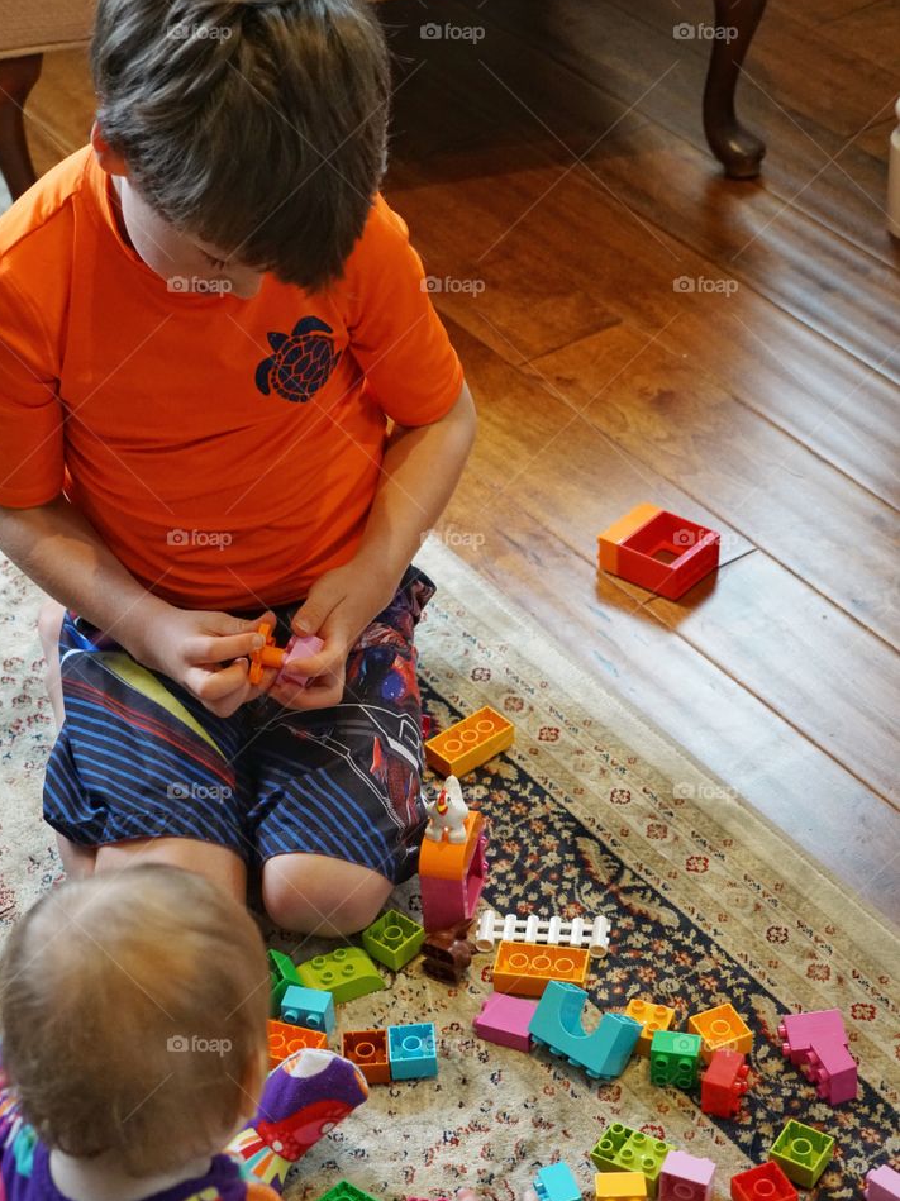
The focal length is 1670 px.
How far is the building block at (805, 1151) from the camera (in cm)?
111.6
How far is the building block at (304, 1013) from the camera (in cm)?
121.7
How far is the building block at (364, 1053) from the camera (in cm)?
120.0
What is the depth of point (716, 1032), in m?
1.188
